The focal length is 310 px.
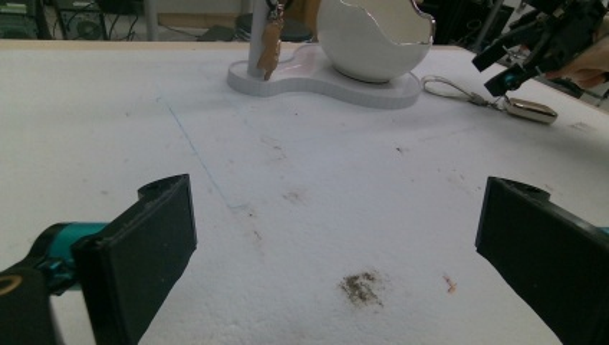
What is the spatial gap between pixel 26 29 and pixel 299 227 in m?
1.407

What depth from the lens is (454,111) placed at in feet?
1.277

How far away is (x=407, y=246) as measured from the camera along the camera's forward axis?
0.638 feet

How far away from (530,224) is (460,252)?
13.6 centimetres

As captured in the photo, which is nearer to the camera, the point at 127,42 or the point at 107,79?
the point at 107,79

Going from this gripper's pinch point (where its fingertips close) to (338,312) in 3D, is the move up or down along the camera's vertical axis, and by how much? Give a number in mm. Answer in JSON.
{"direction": "down", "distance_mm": 61}

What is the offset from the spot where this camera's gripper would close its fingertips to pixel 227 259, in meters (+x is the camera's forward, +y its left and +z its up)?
(0.049, 0.050, -0.038)

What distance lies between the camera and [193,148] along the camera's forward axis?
22.7cm

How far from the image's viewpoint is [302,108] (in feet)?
1.018

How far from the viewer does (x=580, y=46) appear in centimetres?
33.1

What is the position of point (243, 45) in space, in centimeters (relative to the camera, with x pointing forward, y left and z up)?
(42.1, 8.3, 17.2)

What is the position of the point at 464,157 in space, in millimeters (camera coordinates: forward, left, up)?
(299, -154, 15)

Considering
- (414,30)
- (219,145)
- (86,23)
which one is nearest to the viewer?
(219,145)

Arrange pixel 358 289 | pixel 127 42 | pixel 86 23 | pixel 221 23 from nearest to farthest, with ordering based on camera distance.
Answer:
pixel 358 289 < pixel 127 42 < pixel 86 23 < pixel 221 23

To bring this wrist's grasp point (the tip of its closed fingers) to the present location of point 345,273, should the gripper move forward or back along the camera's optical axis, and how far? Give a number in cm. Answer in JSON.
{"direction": "forward", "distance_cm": 5.6}

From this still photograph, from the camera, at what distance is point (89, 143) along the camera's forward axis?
210mm

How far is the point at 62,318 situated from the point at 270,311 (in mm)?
81

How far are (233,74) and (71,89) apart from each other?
13.7 centimetres

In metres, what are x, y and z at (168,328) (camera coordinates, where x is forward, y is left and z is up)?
(0.131, 0.057, -0.066)

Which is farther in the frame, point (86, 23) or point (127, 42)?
point (86, 23)

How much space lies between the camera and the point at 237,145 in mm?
241

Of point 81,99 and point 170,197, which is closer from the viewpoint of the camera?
point 170,197

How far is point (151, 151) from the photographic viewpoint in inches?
8.49

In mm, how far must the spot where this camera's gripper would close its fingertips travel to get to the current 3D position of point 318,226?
83

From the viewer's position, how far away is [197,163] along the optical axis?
215mm

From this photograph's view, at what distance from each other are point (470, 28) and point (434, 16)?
52.9cm

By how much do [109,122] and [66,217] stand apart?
9.4 cm
